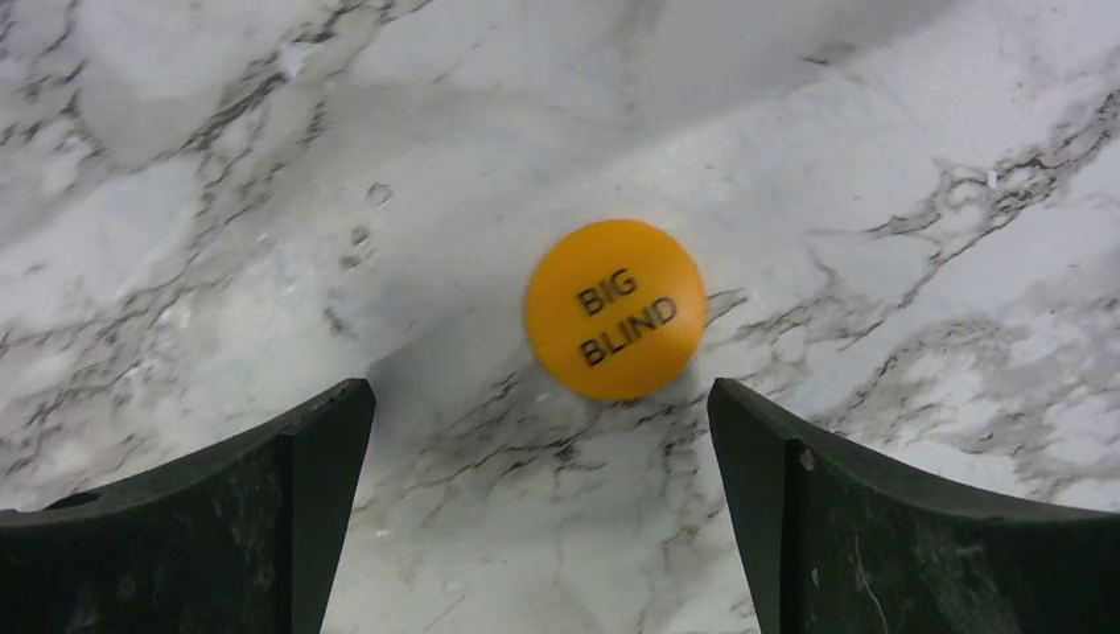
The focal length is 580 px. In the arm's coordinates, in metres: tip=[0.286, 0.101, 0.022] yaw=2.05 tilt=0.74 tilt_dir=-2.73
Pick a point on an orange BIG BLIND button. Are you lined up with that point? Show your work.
Orange BIG BLIND button: at (616, 304)
Spot straight below the gripper: (542, 383)
Offset right in the picture ≈ 0.019 m
Offset up in the picture ≈ 0.022 m
Picture right, in the arm's axes = (cos(yaw), sin(yaw)) = (cos(2.05), sin(2.05)) = (-0.461, 0.887)
Picture up, in the arm's axes = (-sin(yaw), cos(yaw)) = (-0.887, -0.461)
Move = offset right × picture right + offset up × picture up = 0.019 × (-0.461, 0.887) + 0.022 × (-0.887, -0.461) = (-0.028, 0.007) m
Goal = tip + move = (0.286, 0.101) + (-0.028, 0.007) = (0.258, 0.108) m
Length of the move = √((-0.028)² + 0.007²) = 0.029 m
Lined up (within 0.02 m)? 0.029 ≥ 0.02, so no
